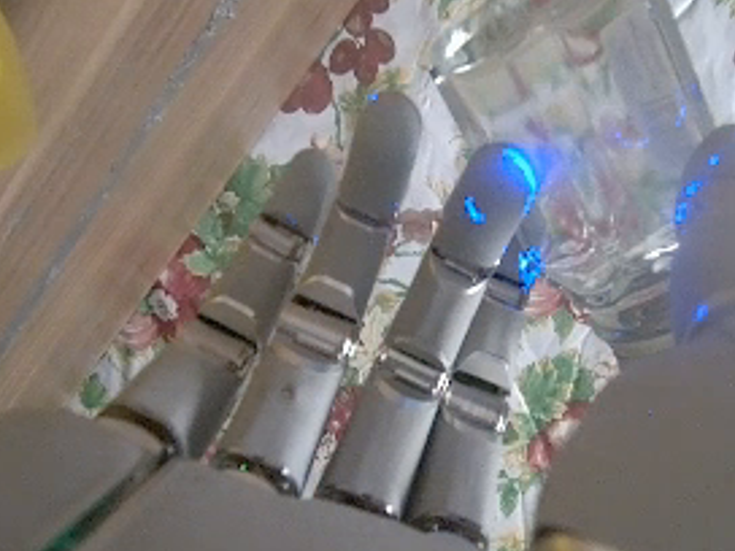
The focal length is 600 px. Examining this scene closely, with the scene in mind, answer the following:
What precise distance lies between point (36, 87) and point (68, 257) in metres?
0.161

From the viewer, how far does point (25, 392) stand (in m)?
0.499

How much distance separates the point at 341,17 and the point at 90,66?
335mm

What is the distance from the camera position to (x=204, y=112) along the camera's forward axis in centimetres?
41.8

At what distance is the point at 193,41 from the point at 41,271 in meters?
0.145

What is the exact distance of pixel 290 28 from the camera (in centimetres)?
45.5

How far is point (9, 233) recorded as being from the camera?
29.6cm

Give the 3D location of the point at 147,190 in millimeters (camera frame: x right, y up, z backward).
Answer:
(-142, 48, -425)

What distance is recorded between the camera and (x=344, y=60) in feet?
1.908

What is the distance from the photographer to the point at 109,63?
10.69 inches

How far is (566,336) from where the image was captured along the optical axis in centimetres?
61.1

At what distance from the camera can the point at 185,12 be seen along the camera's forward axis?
11.77 inches

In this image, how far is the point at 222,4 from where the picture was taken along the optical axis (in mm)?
329

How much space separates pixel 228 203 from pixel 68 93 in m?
0.361

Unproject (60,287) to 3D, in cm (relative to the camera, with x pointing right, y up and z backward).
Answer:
(-19.0, -1.0, -40.6)

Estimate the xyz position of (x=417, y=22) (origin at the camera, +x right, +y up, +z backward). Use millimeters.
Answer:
(49, 206, -570)

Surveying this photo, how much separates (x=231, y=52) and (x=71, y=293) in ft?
0.601
